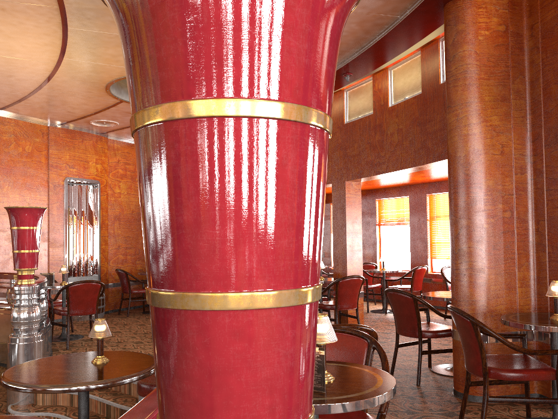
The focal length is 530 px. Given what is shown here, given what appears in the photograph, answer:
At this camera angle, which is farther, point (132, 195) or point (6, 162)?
point (132, 195)

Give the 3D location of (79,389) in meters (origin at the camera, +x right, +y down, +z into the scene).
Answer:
(-0.99, 0.89, 2.63)

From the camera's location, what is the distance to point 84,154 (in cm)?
909

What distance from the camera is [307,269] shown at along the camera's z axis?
681 millimetres

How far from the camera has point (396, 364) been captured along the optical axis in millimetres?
5269

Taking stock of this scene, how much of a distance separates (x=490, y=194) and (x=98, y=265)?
7.13 m

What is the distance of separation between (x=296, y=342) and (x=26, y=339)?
5171 millimetres

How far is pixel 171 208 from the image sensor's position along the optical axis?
647 millimetres

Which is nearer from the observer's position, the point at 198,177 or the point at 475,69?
the point at 198,177

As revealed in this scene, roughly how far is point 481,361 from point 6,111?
7.38m

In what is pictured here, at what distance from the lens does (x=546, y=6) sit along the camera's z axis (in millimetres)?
3985

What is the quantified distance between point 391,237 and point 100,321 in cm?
799

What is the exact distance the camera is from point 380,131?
6.58 meters

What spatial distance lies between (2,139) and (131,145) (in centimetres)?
260

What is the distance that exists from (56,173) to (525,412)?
756 centimetres

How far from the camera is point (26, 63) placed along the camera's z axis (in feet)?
19.0

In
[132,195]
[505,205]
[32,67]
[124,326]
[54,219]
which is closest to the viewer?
[505,205]

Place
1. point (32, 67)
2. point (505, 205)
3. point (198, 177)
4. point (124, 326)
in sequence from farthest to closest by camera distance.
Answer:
point (124, 326)
point (32, 67)
point (505, 205)
point (198, 177)

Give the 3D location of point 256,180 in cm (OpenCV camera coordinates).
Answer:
(-3, -3, 63)

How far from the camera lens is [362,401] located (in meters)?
1.76

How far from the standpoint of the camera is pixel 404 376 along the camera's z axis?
4803 mm

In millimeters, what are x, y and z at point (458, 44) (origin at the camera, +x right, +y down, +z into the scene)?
(1418, -1301, 4201)

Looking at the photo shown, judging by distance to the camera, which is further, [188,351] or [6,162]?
[6,162]
